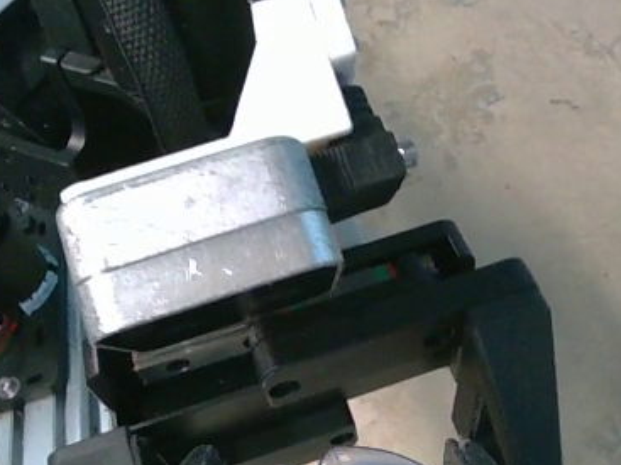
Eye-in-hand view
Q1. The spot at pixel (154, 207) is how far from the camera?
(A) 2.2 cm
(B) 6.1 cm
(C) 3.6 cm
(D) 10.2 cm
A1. D

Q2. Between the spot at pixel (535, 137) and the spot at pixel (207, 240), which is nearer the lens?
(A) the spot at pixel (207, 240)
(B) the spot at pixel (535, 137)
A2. A

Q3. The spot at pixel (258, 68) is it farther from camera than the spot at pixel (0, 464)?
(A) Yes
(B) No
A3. B

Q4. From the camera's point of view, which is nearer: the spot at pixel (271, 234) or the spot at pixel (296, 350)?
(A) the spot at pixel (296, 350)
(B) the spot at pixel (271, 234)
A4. B

